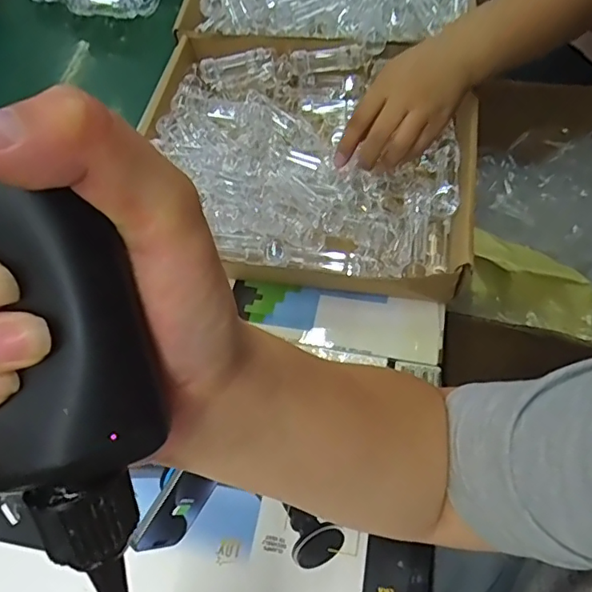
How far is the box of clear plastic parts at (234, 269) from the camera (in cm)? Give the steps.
Edges: (138, 130), (478, 130)
True span: about 31.8 cm
Apparent span = 478 - 138 = 340 px
Focal length: about 540 px
Distance from the camera = focal length * true span / apparent span = 540 * 31.8 / 340 = 50.5 cm
